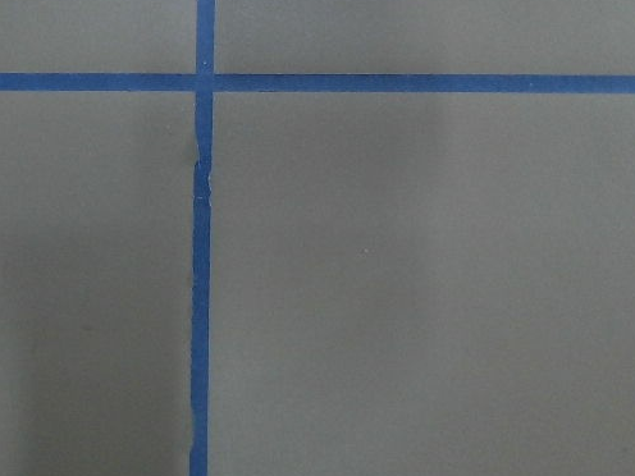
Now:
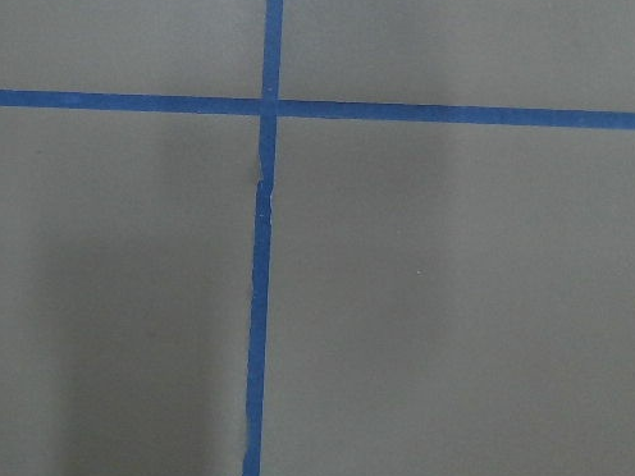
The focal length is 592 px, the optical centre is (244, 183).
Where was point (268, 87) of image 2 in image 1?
[202, 61]
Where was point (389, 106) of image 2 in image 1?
[332, 77]
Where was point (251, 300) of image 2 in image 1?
[192, 287]
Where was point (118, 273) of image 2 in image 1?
[50, 264]
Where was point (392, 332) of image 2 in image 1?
[341, 314]
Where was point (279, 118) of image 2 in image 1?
[216, 93]
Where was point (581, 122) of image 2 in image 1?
[533, 86]
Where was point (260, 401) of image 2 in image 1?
[205, 392]
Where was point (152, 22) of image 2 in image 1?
out of view
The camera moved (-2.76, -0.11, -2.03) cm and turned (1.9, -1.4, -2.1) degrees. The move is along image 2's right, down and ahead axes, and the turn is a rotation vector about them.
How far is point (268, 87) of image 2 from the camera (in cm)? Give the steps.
Same point in image 1: (202, 61)
Lens distortion: small
With the camera's turn undone = (202, 61) rotated by (-1.9, 1.4, 2.1) degrees = (221, 80)
Parallax in x = 221 - 268 = -47 px
Pixels from centre = 221 - 244 = -23 px
Depth = (focal length * move right - pixels from centre * move ahead) / parallax = (592 * (-2.76) - (-23) * (-2.03)) / (-47) = (-1633.92 - 46.69) / (-47) = -1680.61 / (-47) = 35.8 cm
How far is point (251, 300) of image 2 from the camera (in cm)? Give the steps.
Same point in image 1: (192, 287)
Lens distortion: small
With the camera's turn undone = (192, 287) rotated by (-1.9, 1.4, 2.1) degrees = (202, 305)
Parallax in x = 202 - 251 = -49 px
Pixels from centre = 202 - 244 = -42 px
Depth = (focal length * move right - pixels from centre * move ahead) / parallax = (592 * (-2.76) - (-42) * (-2.03)) / (-49) = (-1633.92 - 85.26) / (-49) = -1719.18 / (-49) = 35.1 cm
